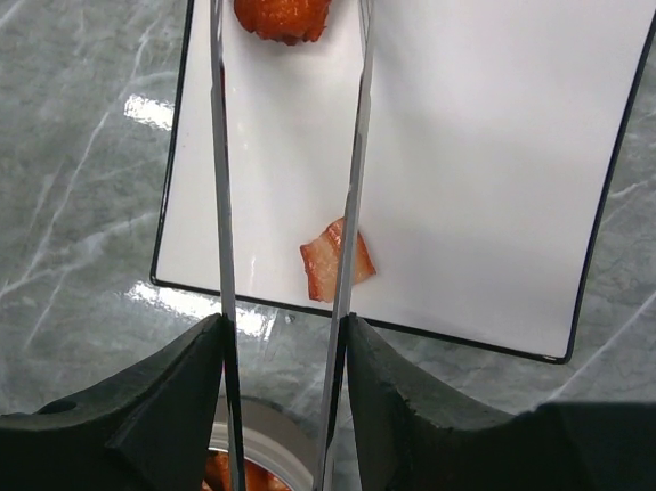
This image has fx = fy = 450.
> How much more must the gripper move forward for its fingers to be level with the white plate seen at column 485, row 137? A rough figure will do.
Approximately 4 inches.
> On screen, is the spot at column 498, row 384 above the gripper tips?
No.
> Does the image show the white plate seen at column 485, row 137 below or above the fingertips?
Above.
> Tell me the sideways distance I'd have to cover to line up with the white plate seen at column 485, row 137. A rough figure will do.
4 inches right.
